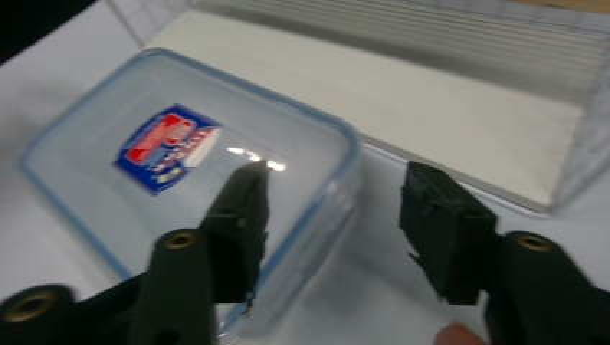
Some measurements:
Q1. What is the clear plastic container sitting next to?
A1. A white wire rack or tray

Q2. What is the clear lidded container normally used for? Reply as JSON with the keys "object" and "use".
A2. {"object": "clear lidded container", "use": "storing food"}

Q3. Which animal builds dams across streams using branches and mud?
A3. The beaver

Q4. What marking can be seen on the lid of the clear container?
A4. There is a blue, red and white label on the lid.

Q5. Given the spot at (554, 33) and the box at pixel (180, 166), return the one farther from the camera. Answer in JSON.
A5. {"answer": "spot at (554, 33)"}

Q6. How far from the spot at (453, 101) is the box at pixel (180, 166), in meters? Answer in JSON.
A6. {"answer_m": 0.186}

